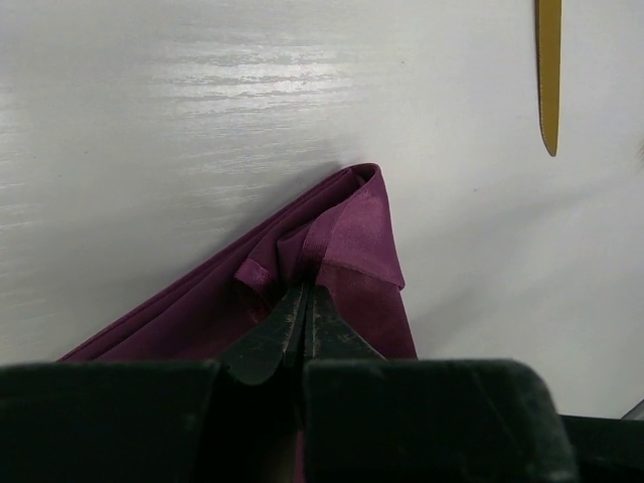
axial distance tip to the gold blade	13 centimetres
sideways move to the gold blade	right 14 centimetres
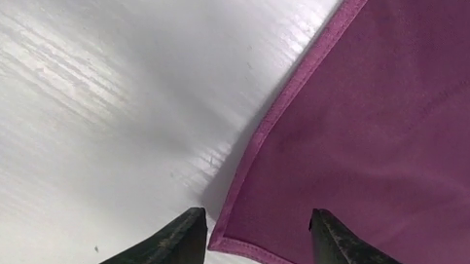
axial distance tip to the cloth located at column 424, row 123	6 centimetres
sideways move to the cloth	right 8 centimetres
